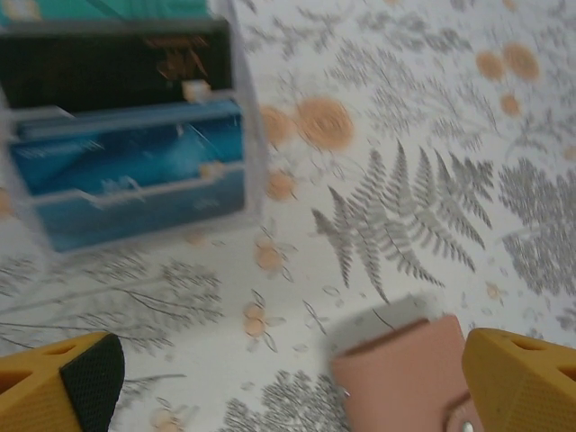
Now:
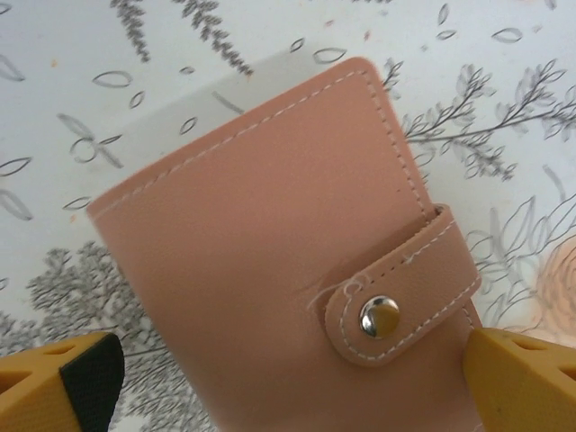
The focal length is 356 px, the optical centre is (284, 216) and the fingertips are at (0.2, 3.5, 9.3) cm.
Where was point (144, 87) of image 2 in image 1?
[343, 298]
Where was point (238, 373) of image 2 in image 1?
out of view
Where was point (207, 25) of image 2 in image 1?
[374, 278]
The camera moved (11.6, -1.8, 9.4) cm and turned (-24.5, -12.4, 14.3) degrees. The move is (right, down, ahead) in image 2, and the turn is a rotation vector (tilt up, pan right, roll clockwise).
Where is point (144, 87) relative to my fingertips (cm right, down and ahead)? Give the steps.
Match in image 1: (343, 298)
Lens distortion: small
With the camera's turn undone = (343, 298) rotated by (24.5, 12.4, -14.3) degrees = (427, 116)
Parallax in x = 427 - 144 = 283 px
Pixels from centre = 427 - 284 = 143 px
Depth = (focal length * move right - pixels from centre * move ahead) / parallax = (356 * 11.6 - 143 * 9.4) / 283 = (4129.6 - 1344.2) / 283 = 2785.4 / 283 = 9.8 cm
Right of the camera = (x - centre x) * depth / focal length = (144 - 284) * 9.8 / 356 = -3.9 cm
Down from the camera = (y - centre y) * depth / focal length = (87 - 216) * 9.8 / 356 = -3.6 cm
From the fingertips = (right, down, depth) - fingertips = (-3.9, -3.6, 9.8) - (0.2, 3.5, 9.3) = (-4.1, -7.1, 0.5) cm
Is that point where the fingertips would close? no
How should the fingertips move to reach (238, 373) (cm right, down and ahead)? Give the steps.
Match in image 1: out of view, so can't triangulate
Depth ~ 8.4 cm
Right of the camera = (x - centre x) * depth / focal length = (238 - 284) * 8.4 / 356 = -1.1 cm
Down from the camera = (y - centre y) * depth / focal length = (373 - 216) * 8.4 / 356 = 3.7 cm
From the fingertips = (right, down, depth) - fingertips = (-1.1, 3.7, 8.4) - (0.2, 3.5, 9.3) = (-1.3, 0.2, -0.9) cm
Is that point where the fingertips would close? yes
